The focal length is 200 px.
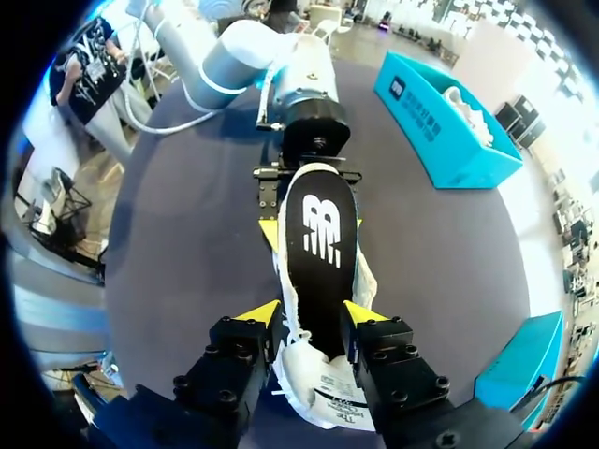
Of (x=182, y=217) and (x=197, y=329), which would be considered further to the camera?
(x=182, y=217)

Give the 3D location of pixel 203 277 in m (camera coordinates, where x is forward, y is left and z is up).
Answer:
(0.227, 0.144, -0.063)

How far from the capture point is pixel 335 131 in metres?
0.176

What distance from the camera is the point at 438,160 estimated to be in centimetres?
30.9

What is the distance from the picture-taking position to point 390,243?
10.91 inches

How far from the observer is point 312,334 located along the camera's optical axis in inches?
5.58

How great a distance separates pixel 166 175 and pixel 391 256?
40.3 centimetres

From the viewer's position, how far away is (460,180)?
302 mm

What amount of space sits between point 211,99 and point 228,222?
206 mm

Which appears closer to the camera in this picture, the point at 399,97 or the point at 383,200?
the point at 383,200

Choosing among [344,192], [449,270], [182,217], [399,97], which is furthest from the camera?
[399,97]

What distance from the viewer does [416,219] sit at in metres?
0.300

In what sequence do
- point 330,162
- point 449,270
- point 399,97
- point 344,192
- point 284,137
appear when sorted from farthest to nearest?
point 399,97 > point 449,270 > point 330,162 > point 284,137 > point 344,192

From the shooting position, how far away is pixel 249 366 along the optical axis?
0.061m

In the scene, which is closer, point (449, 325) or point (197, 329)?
point (197, 329)

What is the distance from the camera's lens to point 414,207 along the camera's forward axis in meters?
0.308

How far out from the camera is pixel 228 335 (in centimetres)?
7.6

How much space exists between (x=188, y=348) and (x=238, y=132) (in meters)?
0.370

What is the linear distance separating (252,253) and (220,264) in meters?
0.046

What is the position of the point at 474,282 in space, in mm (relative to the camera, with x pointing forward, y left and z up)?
(272, -310, -99)

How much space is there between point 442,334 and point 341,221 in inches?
10.40

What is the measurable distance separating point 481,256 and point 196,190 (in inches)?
21.56

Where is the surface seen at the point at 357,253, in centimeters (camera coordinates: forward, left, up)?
(16.1, -3.7, -1.9)
